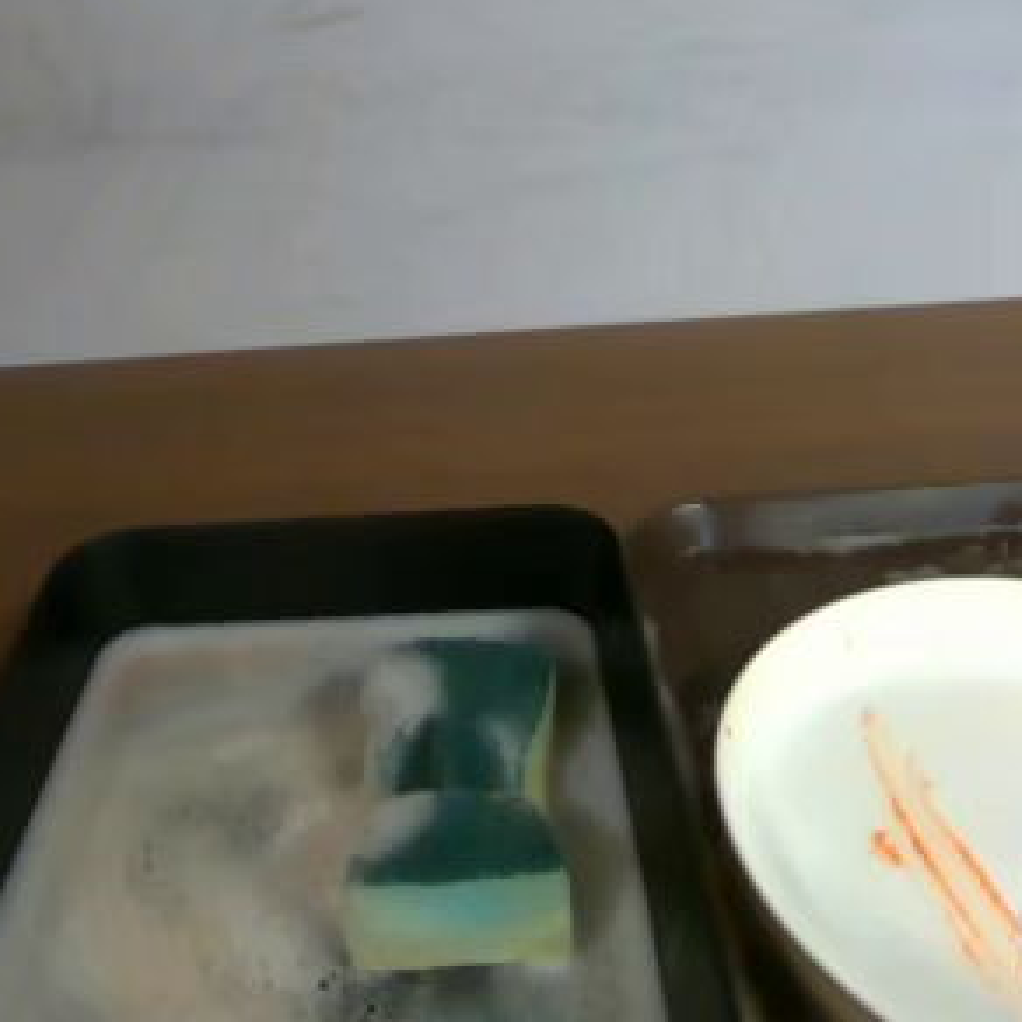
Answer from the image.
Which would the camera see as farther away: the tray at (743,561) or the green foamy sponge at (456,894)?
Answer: The more distant is the tray.
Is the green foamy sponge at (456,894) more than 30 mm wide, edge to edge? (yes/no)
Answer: Yes.
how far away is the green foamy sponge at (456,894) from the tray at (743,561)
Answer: 8.0 in
